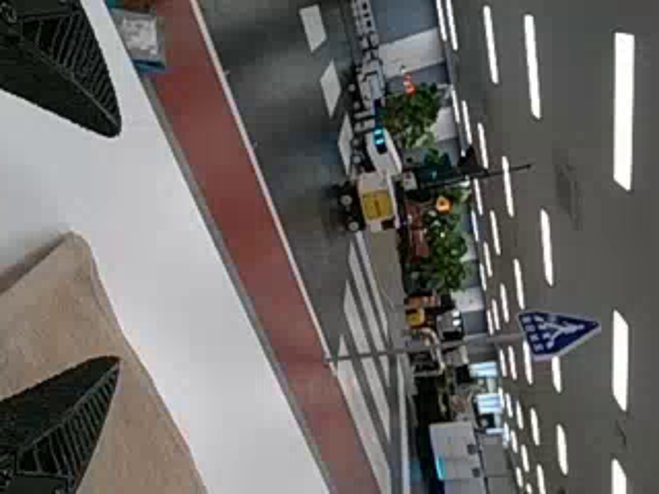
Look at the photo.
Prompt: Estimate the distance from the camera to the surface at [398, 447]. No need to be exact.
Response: 20ft

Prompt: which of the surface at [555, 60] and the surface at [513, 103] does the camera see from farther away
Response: the surface at [513, 103]

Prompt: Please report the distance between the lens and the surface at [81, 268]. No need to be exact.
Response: 1ft

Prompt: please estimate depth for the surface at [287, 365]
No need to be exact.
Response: 9ft

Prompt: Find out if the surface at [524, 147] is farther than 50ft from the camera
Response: no

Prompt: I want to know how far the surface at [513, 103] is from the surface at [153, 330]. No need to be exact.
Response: 25ft

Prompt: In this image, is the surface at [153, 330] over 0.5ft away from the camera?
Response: yes

